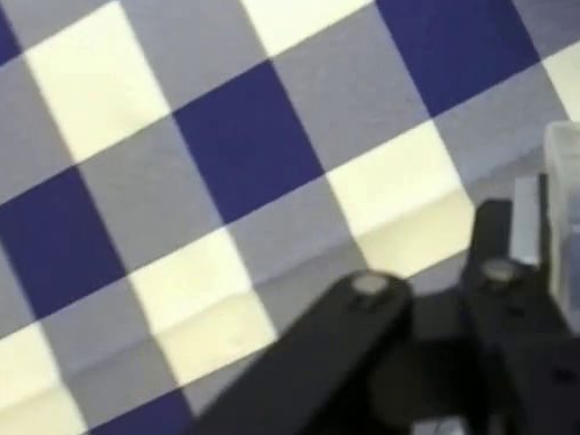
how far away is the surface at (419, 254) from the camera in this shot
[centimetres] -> 28.1 cm
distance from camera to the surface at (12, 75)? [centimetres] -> 32.3 cm
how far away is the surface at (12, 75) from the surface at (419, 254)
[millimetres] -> 160 mm
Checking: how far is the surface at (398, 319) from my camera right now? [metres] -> 0.116 m
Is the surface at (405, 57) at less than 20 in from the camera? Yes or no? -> yes
